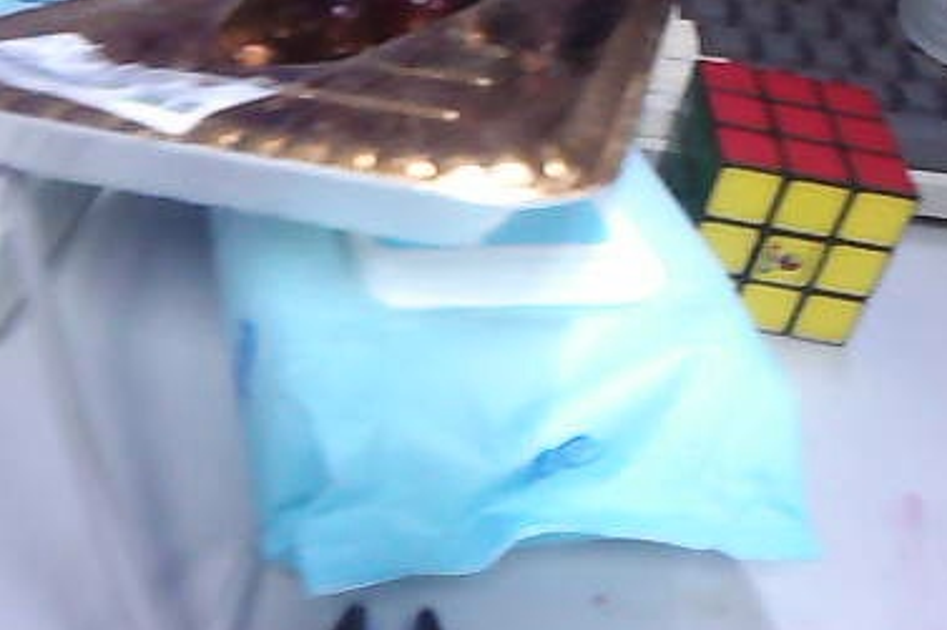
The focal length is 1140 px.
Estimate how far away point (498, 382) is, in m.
0.232
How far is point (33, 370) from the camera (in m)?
0.276
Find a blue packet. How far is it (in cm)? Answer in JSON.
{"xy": [506, 410], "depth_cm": 22.8}
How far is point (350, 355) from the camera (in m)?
0.226
